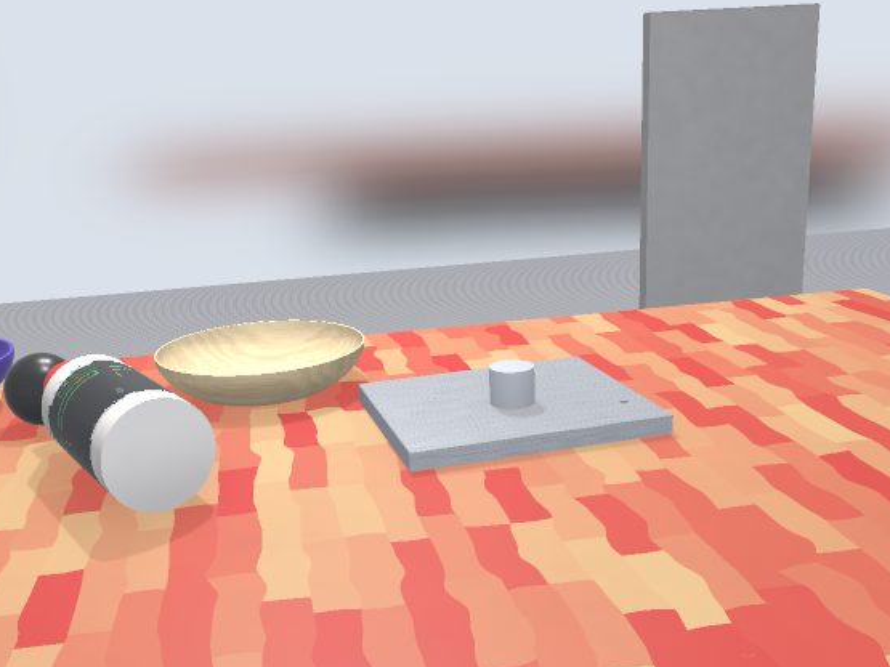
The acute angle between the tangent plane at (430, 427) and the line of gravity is 90 degrees.
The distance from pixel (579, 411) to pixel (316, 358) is 22 cm.
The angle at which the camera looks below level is 14 degrees.
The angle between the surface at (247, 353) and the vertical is 51 degrees.
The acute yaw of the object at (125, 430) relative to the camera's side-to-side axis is 54 degrees.
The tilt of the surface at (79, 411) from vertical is 35 degrees.
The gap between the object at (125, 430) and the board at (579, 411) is 9 cm.
